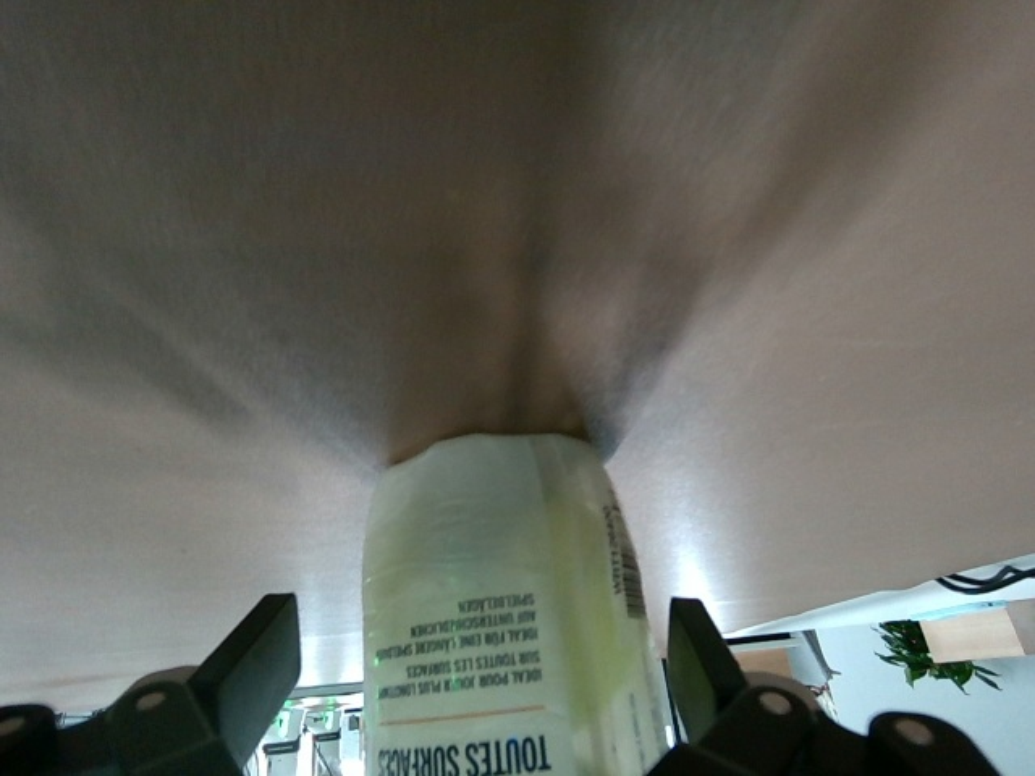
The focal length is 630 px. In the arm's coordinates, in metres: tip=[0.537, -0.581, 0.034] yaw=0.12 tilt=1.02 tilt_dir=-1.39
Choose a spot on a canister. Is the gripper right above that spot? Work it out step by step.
Canister: at (502, 615)
Spot straight below the gripper: (470, 470)
Gap right in the image ≈ 0.006 m
Gap up in the image ≈ 0.035 m, ignoring height (the point only appears below the landing spot because of the viewpoint)
Image right, in the arm's axes = (cos(yaw), sin(yaw)) = (cos(0.12), sin(0.12)) = (0.993, 0.120)
Image up, in the arm's axes = (-sin(yaw), cos(yaw)) = (-0.120, 0.993)
Move = gap right × image right + gap up × image up = 0.006 × (0.993, 0.120) + 0.035 × (-0.120, 0.993) = (0.002, 0.035) m
New position = tip + move = (0.537, -0.581) + (0.002, 0.035) = (0.539, -0.546) m
Distance to move = √(0.002² + 0.035²) = 0.035 m
Lined up (within 0.02 m)? 0.035 ≥ 0.02, so no
